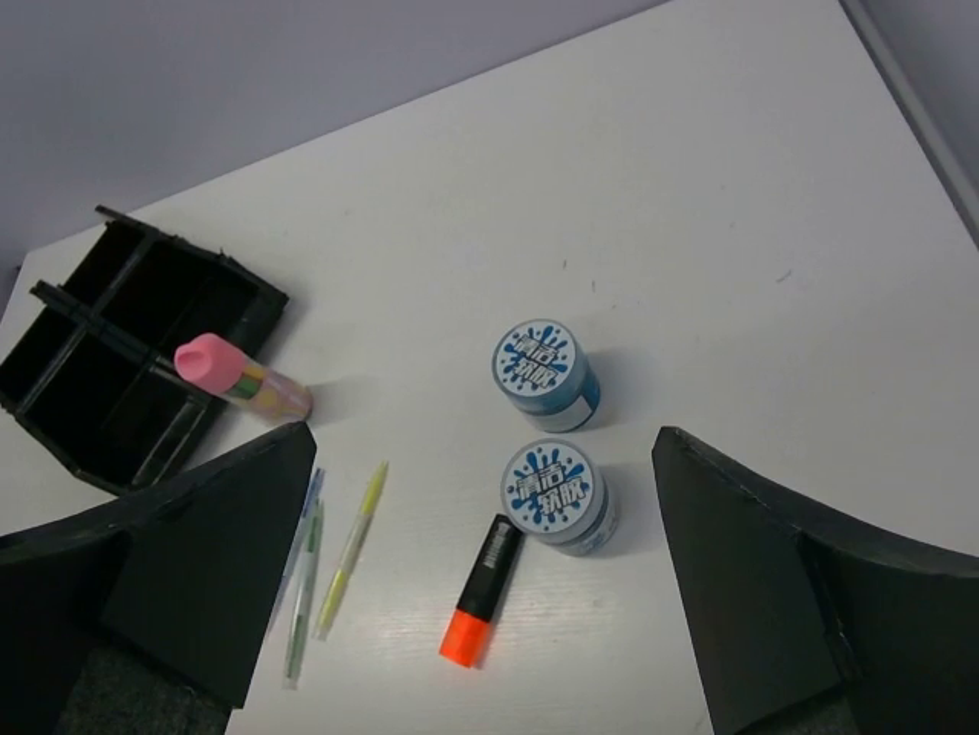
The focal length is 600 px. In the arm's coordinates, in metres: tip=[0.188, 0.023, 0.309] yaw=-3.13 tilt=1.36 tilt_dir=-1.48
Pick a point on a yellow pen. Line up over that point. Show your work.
Yellow pen: pixel (338, 585)
Where the gripper would land: (664, 584)
Gap right in the image ≈ -0.253 m
Gap up in the image ≈ 0.009 m
Image right, in the arm's axes = (cos(yaw), sin(yaw)) = (cos(-3.13), sin(-3.13)) = (-1.000, -0.012)
Image up, in the arm's axes = (-sin(yaw), cos(yaw)) = (0.012, -1.000)
Move = gap right × image right + gap up × image up = -0.253 × (-1.000, -0.012) + 0.009 × (0.012, -1.000) = (0.253, -0.006) m
New position = tip + move = (0.188, 0.023) + (0.253, -0.006) = (0.441, 0.017) m
Length of the move = √(0.253² + (-0.006)²) = 0.253 m
Lined up before moving (within 0.02 m)? 0.253 ≥ 0.02, so no
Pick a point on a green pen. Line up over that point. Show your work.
Green pen: pixel (311, 550)
Where the gripper would land: (664, 584)
Gap right in the image ≈ -0.284 m
Gap up in the image ≈ 0.038 m
Image right, in the arm's axes = (cos(yaw), sin(yaw)) = (cos(-3.13), sin(-3.13)) = (-1.000, -0.012)
Image up, in the arm's axes = (-sin(yaw), cos(yaw)) = (0.012, -1.000)
Move = gap right × image right + gap up × image up = -0.284 × (-1.000, -0.012) + 0.038 × (0.012, -1.000) = (0.284, -0.035) m
New position = tip + move = (0.188, 0.023) + (0.284, -0.035) = (0.472, -0.012) m
Length of the move = √(0.284² + (-0.035)²) = 0.286 m
Lined up before moving (within 0.02 m)? 0.286 ≥ 0.02, so no
